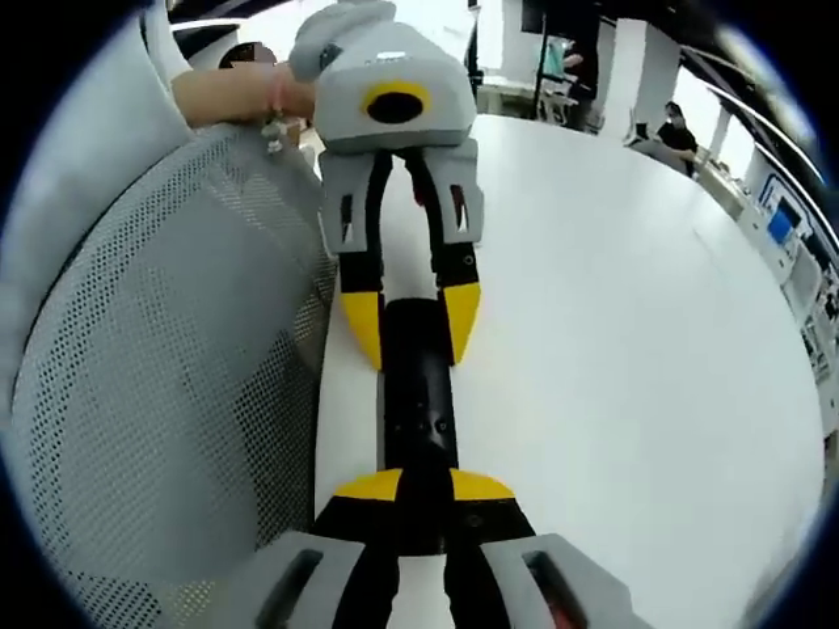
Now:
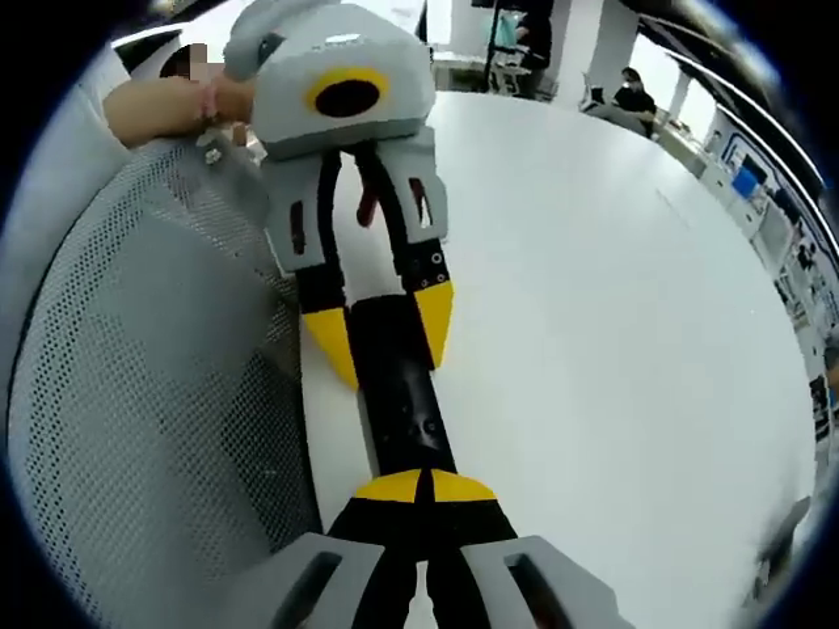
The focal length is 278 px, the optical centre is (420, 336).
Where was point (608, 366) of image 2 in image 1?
[628, 386]
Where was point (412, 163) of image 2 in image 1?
[455, 171]
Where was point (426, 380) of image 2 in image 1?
[445, 376]
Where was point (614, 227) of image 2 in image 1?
[645, 257]
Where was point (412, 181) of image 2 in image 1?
[453, 188]
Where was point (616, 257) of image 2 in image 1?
[645, 285]
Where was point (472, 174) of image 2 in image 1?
[514, 194]
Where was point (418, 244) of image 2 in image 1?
[453, 245]
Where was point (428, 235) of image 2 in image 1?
[462, 238]
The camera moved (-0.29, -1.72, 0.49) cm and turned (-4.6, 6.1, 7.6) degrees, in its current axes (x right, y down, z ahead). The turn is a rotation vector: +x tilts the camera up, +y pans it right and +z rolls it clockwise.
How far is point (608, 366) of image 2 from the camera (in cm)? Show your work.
Match in image 1: (628, 386)
Lens distortion: too large to triangulate
Depth by eye: about 16.4 cm
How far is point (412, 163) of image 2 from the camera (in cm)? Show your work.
Match in image 1: (455, 171)
Lens distortion: too large to triangulate
Depth by eye: about 12.1 cm
